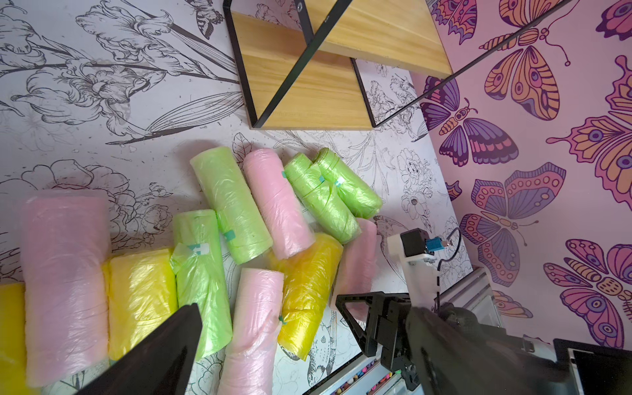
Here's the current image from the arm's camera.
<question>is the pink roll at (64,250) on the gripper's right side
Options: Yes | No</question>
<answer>No</answer>
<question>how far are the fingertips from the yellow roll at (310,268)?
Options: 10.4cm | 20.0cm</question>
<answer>20.0cm</answer>
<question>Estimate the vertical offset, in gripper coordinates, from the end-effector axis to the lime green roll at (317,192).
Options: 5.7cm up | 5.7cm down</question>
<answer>5.7cm down</answer>
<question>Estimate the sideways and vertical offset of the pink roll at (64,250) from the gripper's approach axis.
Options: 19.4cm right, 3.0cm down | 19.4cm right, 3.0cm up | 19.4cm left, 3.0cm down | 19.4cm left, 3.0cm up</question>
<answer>19.4cm left, 3.0cm down</answer>
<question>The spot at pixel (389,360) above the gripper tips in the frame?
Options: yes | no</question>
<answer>no</answer>
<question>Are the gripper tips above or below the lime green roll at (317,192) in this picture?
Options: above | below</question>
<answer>below</answer>
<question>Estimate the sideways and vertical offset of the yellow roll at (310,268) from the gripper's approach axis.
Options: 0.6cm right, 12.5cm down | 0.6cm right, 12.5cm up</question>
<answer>0.6cm right, 12.5cm down</answer>
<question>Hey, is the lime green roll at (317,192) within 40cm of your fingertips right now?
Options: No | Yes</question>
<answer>Yes</answer>
